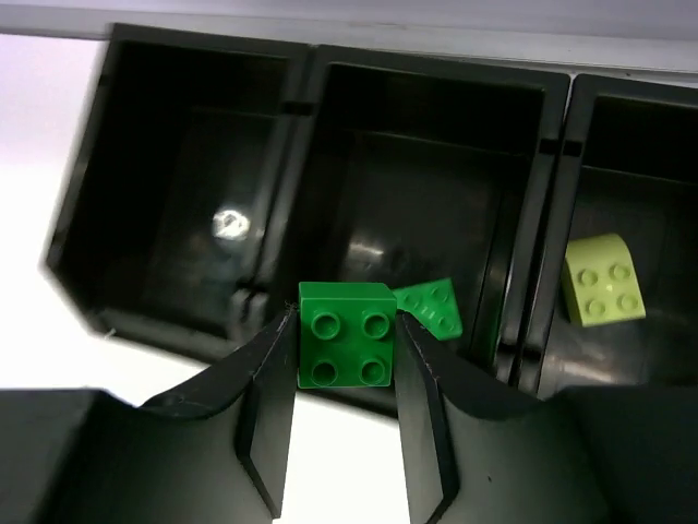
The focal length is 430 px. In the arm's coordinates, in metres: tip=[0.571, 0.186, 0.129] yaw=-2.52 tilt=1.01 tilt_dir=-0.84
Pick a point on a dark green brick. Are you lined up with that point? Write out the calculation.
Dark green brick: at (346, 333)
Where the gripper would land if lowered straight down: (345, 320)
Error right in the image ≈ 0.003 m
Error up in the image ≈ -0.005 m
Image right, in the arm's axes = (cos(yaw), sin(yaw)) = (cos(-2.52), sin(-2.52)) = (-0.813, -0.582)
Image up, in the arm's axes = (-sin(yaw), cos(yaw)) = (0.582, -0.813)
Move = error right × image right + error up × image up = 0.003 × (-0.813, -0.582) + (-0.005) × (0.582, -0.813) = (-0.005, 0.002) m
New position = tip + move = (0.571, 0.186) + (-0.005, 0.002) = (0.566, 0.188) m
Length of the move = √((-0.005)² + 0.002²) = 0.005 m
Lined up (within 0.02 m)? 0.005 < 0.02, so yes
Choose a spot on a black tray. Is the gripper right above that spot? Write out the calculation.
Black tray: at (305, 163)
Where the gripper would land if lowered straight down: (345, 320)
Error right in the image ≈ -0.027 m
Error up in the image ≈ 0.074 m
Image right, in the arm's axes = (cos(yaw), sin(yaw)) = (cos(-2.52), sin(-2.52)) = (-0.813, -0.582)
Image up, in the arm's axes = (-sin(yaw), cos(yaw)) = (0.582, -0.813)
Move = error right × image right + error up × image up = -0.027 × (-0.813, -0.582) + 0.074 × (0.582, -0.813) = (0.065, -0.044) m
New position = tip + move = (0.571, 0.186) + (0.065, -0.044) = (0.636, 0.142) m
Length of the move = √(0.065² + (-0.044)²) = 0.078 m
Lined up (within 0.02 m)? 0.078 ≥ 0.02, so no
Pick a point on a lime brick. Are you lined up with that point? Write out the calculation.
Lime brick: at (601, 281)
Where the gripper would land if lowered straight down: (345, 320)
Error right in the image ≈ 0.119 m
Error up in the image ≈ 0.020 m
Image right, in the arm's axes = (cos(yaw), sin(yaw)) = (cos(-2.52), sin(-2.52)) = (-0.813, -0.582)
Image up, in the arm's axes = (-sin(yaw), cos(yaw)) = (0.582, -0.813)
Move = error right × image right + error up × image up = 0.119 × (-0.813, -0.582) + 0.020 × (0.582, -0.813) = (-0.085, -0.086) m
New position = tip + move = (0.571, 0.186) + (-0.085, -0.086) = (0.486, 0.100) m
Length of the move = √((-0.085)² + (-0.086)²) = 0.121 m
Lined up (within 0.02 m)? 0.121 ≥ 0.02, so no
